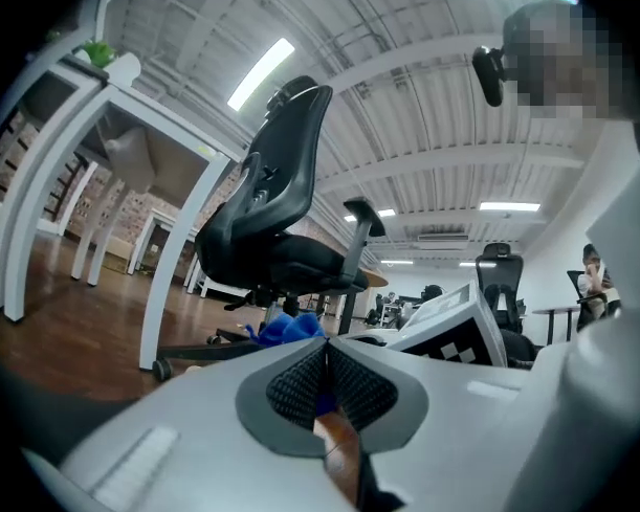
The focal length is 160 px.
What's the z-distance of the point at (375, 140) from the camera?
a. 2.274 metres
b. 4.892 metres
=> a. 2.274 metres
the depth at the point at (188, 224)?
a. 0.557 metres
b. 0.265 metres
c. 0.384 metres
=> c. 0.384 metres
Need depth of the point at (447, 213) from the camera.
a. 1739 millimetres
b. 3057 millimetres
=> b. 3057 millimetres
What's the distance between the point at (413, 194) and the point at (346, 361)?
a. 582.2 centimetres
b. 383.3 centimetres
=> b. 383.3 centimetres
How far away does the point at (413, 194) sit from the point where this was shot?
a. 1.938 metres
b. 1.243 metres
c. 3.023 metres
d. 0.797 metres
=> c. 3.023 metres
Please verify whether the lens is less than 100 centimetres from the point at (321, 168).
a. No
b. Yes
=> a. No
